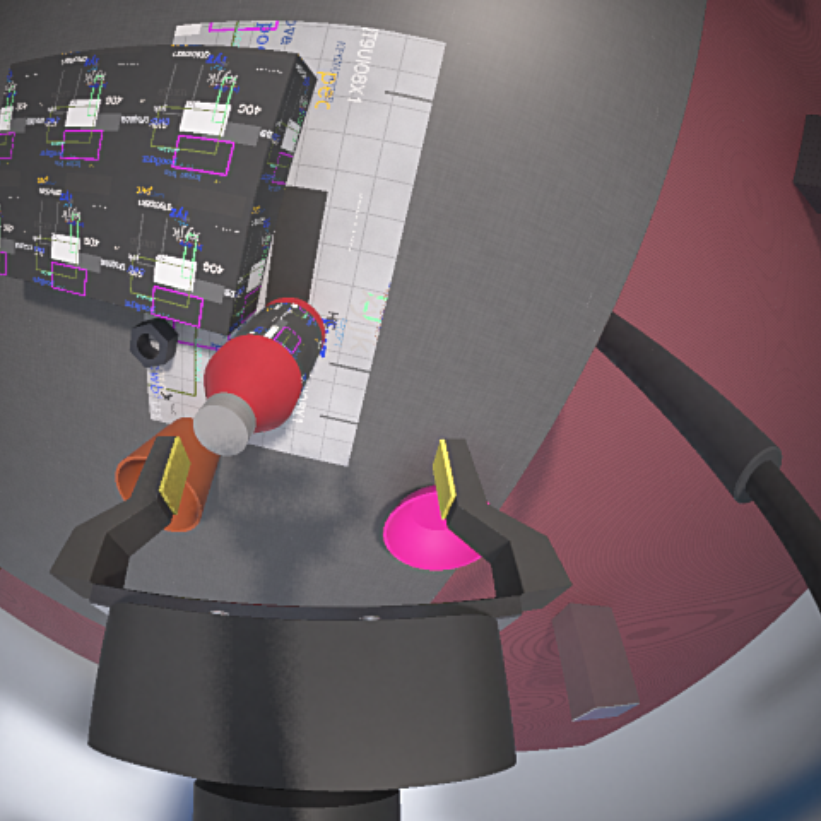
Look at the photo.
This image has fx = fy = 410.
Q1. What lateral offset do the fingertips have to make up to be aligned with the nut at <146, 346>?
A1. 16.9 cm left.

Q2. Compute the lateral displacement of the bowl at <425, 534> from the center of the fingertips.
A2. 9.1 cm right.

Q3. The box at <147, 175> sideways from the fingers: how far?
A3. 11.4 cm left.

